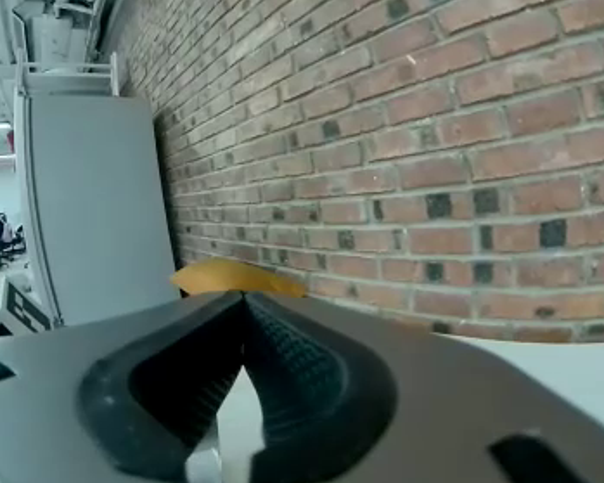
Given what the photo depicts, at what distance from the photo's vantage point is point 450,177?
16.05 inches

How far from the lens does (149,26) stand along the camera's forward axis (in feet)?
2.73

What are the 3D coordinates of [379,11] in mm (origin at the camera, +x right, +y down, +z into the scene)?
(164, -392, 355)

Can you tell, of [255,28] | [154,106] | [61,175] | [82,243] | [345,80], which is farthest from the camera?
[154,106]

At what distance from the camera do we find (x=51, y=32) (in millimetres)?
967

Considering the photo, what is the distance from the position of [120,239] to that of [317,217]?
2.455 feet

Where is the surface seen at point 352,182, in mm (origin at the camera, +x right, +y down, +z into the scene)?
(102, -113, 518)

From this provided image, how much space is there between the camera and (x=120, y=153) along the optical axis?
79.2cm

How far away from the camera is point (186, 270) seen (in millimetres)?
723

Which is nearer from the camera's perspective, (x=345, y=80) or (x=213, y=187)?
(x=345, y=80)

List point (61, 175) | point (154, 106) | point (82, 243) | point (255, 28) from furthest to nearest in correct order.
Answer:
point (154, 106) → point (82, 243) → point (61, 175) → point (255, 28)

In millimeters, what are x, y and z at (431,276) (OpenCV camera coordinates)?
(233, 68, 480)

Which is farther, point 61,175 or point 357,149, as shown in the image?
point 61,175

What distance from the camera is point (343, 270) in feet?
1.96

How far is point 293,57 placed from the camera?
490 millimetres

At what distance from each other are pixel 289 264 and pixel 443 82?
1.720 feet

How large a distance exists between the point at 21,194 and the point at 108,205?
0.32 metres

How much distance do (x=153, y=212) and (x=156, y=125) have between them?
1.434ft

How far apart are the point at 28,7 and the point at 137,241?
2123 mm

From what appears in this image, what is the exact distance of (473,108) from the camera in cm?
34.7

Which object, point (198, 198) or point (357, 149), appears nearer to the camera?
point (357, 149)

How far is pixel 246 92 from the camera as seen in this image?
0.61m

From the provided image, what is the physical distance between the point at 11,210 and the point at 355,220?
528.3 centimetres
